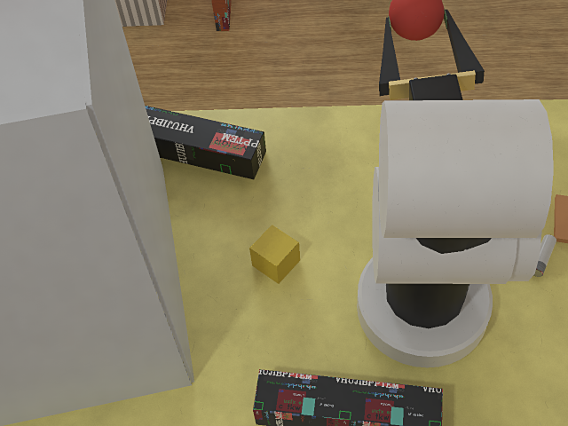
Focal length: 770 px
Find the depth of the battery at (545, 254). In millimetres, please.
849

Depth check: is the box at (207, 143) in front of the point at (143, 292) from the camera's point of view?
No

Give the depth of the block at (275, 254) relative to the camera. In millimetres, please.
838

